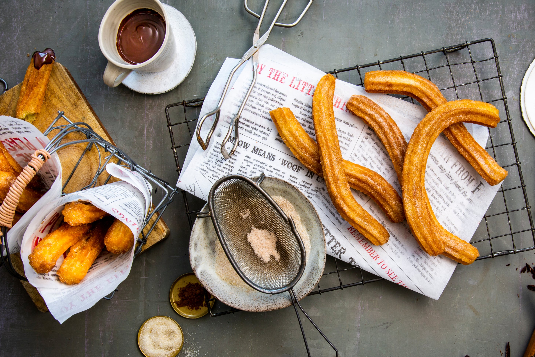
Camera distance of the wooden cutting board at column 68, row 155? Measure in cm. The wooden cutting board at column 68, row 155 sits about 56.3cm away.
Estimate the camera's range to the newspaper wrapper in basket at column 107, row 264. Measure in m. Depth: 0.495m.
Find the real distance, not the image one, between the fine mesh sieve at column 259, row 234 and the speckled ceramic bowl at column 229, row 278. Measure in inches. 2.4in or so.
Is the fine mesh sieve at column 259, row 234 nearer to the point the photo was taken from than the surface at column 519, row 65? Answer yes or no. Yes
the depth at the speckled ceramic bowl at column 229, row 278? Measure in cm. About 51.3cm from the camera.
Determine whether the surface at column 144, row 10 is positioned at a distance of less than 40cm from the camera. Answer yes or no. No
